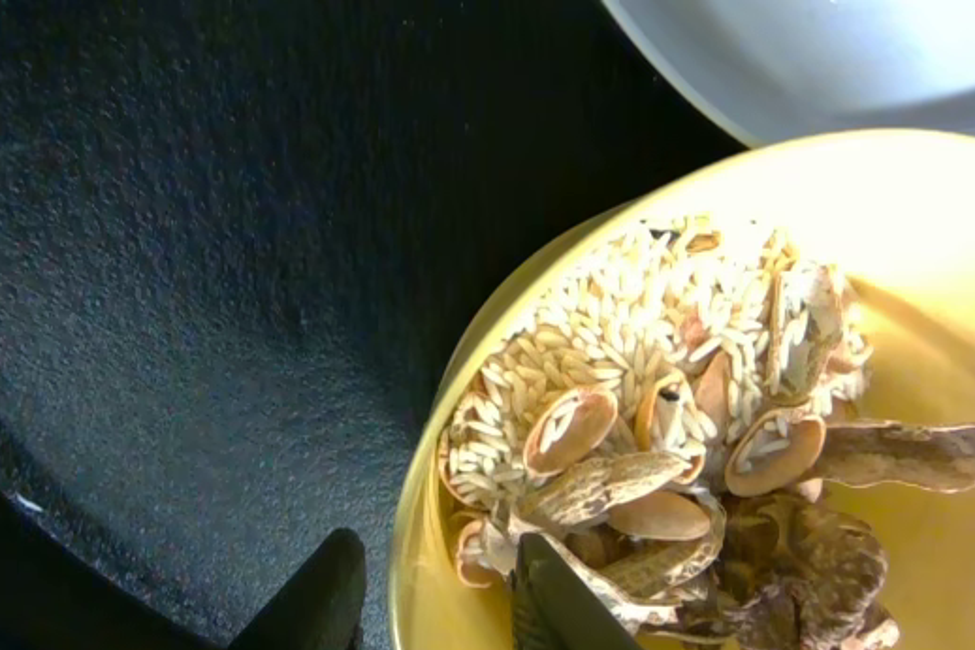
Prompt: How much more forward travel do the fingers need to be level with the yellow bowl at x=947, y=247? I need it in cm.
Response: ~2.0 cm.

Prompt: how do i move the hand so it points straight at the yellow bowl at x=947, y=247, left/right and up/down
I need it in cm.
Response: Right by 8.0 cm, up by 4.5 cm.

